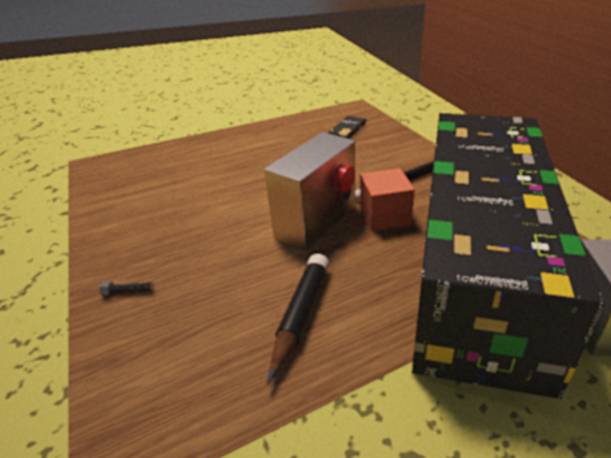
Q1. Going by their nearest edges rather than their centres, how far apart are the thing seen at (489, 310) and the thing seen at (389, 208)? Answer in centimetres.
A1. 1.2cm

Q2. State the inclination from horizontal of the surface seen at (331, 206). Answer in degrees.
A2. 90 deg

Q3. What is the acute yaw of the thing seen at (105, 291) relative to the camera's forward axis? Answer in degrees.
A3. 87 deg

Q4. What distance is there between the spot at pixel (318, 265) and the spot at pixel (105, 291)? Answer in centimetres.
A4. 14.6cm

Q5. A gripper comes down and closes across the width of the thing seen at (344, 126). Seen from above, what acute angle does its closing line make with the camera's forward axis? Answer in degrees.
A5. 60 deg

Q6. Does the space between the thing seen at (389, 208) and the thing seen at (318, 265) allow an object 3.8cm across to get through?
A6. Yep

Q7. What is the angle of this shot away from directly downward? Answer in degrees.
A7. 53 deg

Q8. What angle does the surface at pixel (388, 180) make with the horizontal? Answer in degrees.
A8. 0 deg

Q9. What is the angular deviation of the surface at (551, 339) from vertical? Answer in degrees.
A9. 0 deg

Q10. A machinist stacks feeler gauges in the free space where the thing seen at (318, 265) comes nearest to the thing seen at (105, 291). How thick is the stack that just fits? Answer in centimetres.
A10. 10.0cm

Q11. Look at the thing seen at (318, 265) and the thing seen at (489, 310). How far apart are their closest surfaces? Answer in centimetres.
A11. 6.6cm

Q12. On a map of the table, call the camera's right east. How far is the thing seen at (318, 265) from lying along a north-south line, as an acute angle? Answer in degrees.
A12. 21 deg

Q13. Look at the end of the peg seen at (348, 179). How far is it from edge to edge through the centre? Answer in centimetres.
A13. 2.1cm

